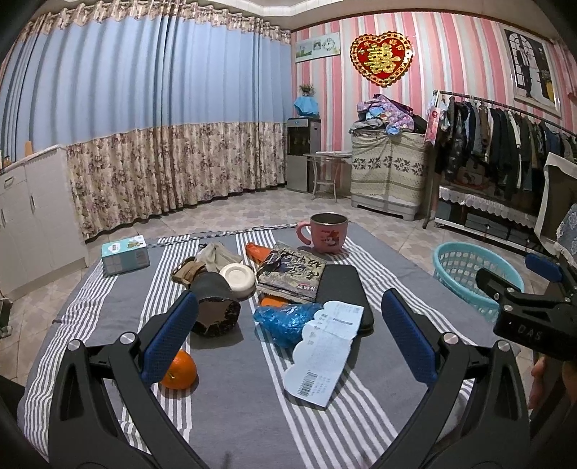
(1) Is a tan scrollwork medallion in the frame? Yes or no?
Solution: No
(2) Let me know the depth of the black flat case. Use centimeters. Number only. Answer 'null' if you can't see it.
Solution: 32.5
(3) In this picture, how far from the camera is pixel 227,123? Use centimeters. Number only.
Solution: 241.4
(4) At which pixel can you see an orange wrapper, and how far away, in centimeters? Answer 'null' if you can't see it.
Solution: 258,252, 43.9 centimeters
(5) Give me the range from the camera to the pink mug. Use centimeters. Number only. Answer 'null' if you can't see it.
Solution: 43.1
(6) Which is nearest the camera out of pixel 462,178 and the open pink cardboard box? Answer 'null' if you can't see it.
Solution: null
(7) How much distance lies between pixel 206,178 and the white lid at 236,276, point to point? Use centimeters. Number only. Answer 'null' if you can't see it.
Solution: 240.4
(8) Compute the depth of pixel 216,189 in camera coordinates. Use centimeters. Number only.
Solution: 261.5
